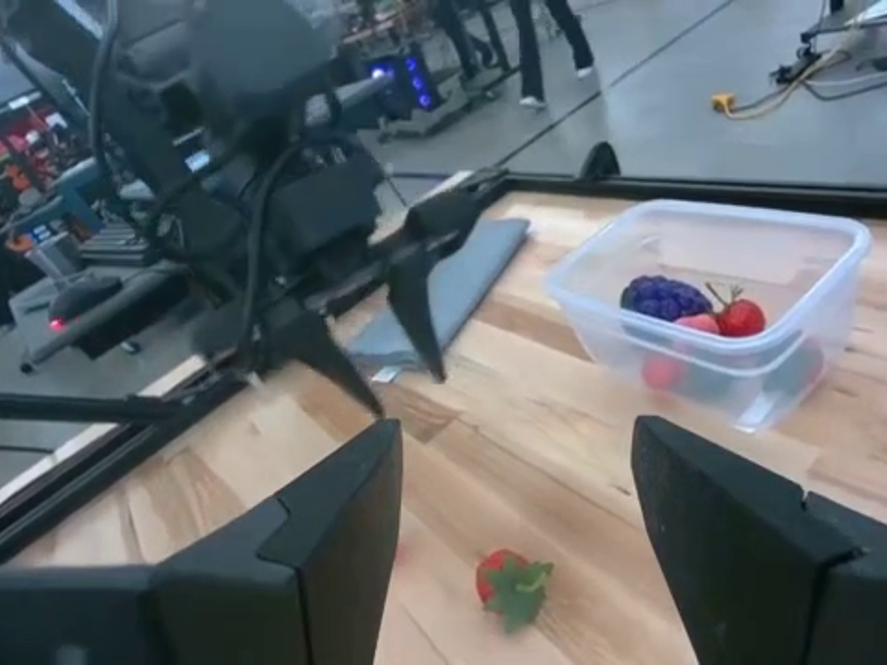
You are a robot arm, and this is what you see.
In this image, is the strawberry seen at (510, 579) less than 10 centimeters from the tips of the fingers? no
